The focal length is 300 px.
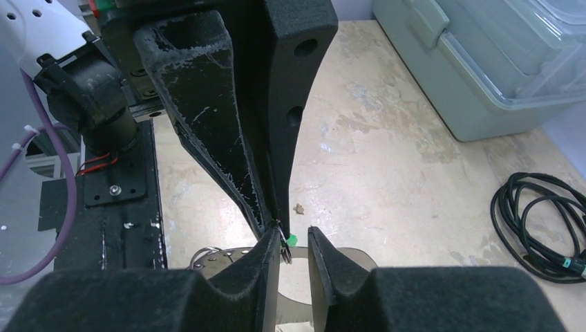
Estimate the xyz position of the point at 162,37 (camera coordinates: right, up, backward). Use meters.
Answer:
(-0.032, 0.031, -0.071)

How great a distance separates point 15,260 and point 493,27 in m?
0.669

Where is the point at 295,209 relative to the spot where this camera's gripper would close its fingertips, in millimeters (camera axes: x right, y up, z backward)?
(-3, -27, -264)

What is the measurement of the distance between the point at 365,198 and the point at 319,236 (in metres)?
0.325

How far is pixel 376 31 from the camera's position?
672 mm

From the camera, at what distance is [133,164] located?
39.7 cm

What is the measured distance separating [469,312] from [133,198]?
41.2 cm

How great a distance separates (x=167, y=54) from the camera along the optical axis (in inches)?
2.79

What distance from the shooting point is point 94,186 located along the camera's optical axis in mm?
372

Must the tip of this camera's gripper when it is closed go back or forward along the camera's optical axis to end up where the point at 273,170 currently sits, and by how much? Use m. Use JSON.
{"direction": "back", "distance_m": 0.019}

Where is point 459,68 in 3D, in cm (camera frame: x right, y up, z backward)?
(25.8, 16.3, -47.6)

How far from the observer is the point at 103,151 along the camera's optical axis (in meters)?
0.389

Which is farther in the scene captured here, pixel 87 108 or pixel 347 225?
pixel 347 225

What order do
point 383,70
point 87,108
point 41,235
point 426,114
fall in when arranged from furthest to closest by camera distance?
point 383,70 > point 426,114 > point 41,235 > point 87,108

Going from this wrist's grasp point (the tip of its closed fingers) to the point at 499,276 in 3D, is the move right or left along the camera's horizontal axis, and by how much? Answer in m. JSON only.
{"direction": "right", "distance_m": 0.025}

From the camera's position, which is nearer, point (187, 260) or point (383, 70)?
point (187, 260)

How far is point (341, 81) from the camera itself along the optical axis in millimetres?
564

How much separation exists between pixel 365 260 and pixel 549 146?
1.516ft

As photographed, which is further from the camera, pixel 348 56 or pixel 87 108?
pixel 348 56

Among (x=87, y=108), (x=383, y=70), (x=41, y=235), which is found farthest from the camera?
(x=383, y=70)

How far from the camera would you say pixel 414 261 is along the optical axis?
40.1 cm

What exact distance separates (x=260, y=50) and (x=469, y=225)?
1.505 ft

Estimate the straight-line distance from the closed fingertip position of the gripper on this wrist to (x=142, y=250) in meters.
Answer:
0.280

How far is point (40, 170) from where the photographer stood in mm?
374

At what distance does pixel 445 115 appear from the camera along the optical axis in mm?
539

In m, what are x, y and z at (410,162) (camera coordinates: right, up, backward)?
(0.183, 0.013, -0.490)

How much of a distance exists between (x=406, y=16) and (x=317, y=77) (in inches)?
8.40
